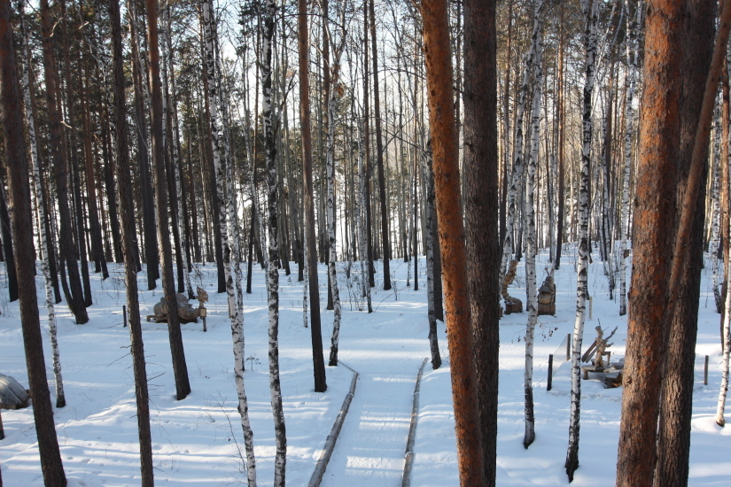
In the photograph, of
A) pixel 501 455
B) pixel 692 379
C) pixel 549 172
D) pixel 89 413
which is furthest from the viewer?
pixel 549 172

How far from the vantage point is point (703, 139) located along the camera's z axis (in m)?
3.67

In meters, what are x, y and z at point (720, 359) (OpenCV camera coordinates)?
(8.37, 2.72, 11.24)

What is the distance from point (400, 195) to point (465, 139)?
3272 centimetres

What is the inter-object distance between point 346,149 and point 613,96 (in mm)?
15322

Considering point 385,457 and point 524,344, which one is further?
point 524,344

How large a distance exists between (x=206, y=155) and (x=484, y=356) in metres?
22.7

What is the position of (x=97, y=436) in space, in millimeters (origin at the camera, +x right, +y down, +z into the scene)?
(-4846, 3516, 8880)

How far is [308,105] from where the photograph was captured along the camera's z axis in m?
10.1

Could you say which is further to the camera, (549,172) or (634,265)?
(549,172)

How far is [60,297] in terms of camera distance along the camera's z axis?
64.0 feet

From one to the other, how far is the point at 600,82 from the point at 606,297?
799cm

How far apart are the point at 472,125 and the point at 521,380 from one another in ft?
26.6

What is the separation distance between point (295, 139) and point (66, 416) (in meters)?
23.4

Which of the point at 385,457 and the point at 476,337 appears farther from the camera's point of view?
the point at 385,457

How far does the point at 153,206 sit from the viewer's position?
75.9 feet

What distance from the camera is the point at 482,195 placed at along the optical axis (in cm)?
438

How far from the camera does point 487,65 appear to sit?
14.3 ft

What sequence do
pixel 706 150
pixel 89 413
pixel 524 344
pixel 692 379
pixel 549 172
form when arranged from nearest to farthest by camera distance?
pixel 706 150
pixel 692 379
pixel 89 413
pixel 524 344
pixel 549 172

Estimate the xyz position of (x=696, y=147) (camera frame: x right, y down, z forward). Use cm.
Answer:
(253, -73, 371)

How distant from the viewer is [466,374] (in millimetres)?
3227

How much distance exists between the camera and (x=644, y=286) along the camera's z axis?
3.17 m

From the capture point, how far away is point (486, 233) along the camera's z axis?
4.35m
